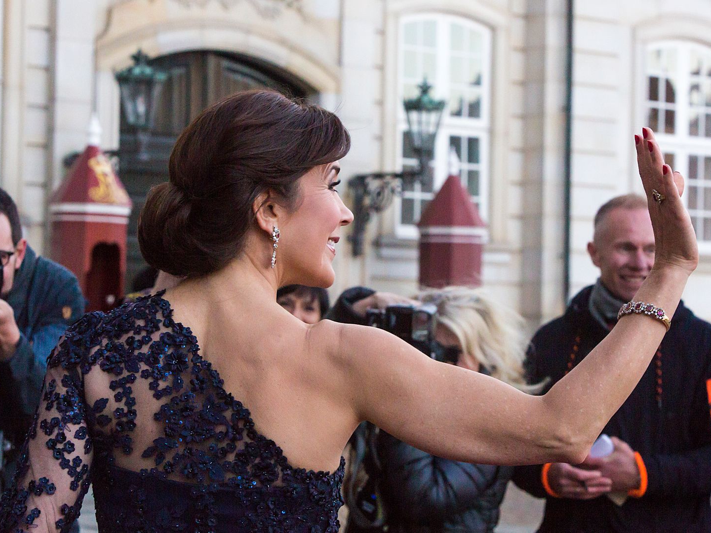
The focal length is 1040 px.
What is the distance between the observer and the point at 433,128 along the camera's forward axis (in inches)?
384

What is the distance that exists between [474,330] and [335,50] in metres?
7.21

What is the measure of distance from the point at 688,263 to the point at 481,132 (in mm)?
9681

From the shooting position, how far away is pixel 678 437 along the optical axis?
342 cm

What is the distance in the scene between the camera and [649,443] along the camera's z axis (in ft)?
11.2

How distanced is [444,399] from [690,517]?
6.44 feet

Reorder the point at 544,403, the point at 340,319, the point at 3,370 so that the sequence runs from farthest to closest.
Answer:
1. the point at 340,319
2. the point at 3,370
3. the point at 544,403

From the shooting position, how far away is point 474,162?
37.5 ft

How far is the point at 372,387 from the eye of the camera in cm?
177

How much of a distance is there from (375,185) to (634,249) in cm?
696

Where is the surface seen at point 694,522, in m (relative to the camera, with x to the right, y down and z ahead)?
(1.11, 0.83, 3.39)

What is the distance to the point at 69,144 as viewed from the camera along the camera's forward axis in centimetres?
927

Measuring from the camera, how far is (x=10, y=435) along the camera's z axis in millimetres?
3382

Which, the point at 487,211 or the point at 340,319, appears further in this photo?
the point at 487,211

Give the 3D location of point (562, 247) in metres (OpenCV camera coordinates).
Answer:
(2.23, -0.20, 11.20)

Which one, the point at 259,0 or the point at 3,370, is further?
the point at 259,0

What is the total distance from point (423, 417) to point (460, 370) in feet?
0.35

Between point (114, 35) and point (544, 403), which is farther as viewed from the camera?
point (114, 35)

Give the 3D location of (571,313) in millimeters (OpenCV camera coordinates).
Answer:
(763, 167, 3676)

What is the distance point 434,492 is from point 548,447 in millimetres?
1683

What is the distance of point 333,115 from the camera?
1.96 meters

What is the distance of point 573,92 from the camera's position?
11196 mm

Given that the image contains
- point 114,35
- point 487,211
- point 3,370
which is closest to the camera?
point 3,370
